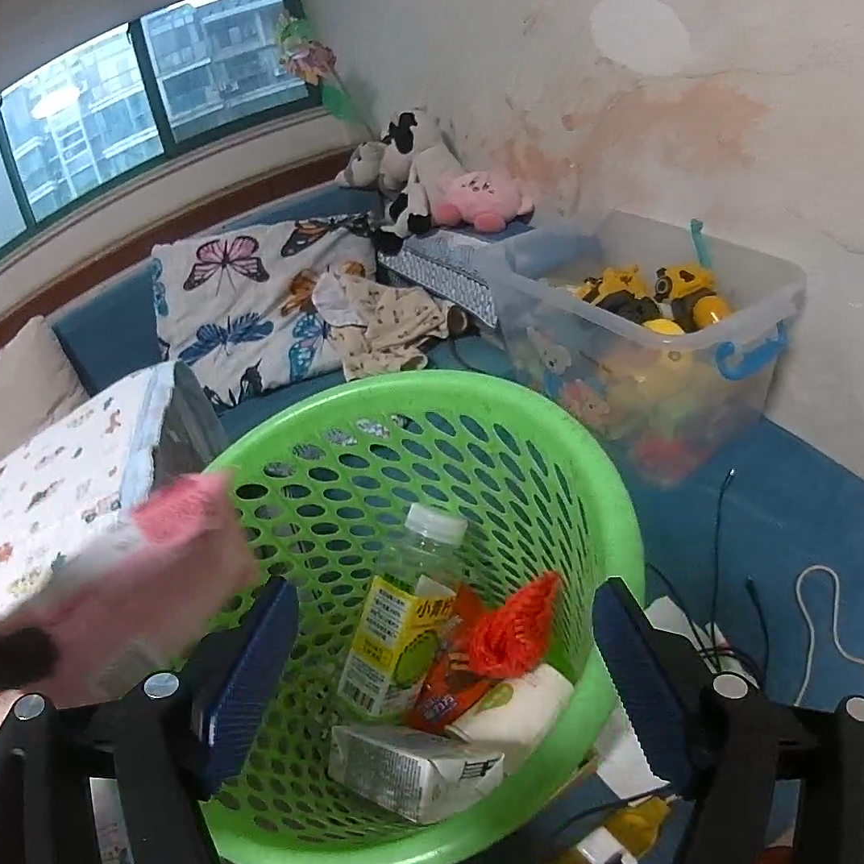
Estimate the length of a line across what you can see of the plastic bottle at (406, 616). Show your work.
Actual size ≈ 5.2 cm
Edge pixels: (365, 602), (438, 627)
Apparent size = sqrt((438 - 365)^2 + (627 - 602)^2) = 77 px
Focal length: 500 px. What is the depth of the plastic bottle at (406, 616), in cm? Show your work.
Distance = focal length * actual size / apparent size = 500 * 5.2 / 77 = 33.8 cm
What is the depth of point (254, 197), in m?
1.343
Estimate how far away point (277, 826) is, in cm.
15.7
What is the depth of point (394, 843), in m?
0.123
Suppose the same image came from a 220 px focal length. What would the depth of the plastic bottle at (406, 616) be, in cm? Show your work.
Distance = focal length * actual size / apparent size = 220 * 5.2 / 77 = 14.9 cm
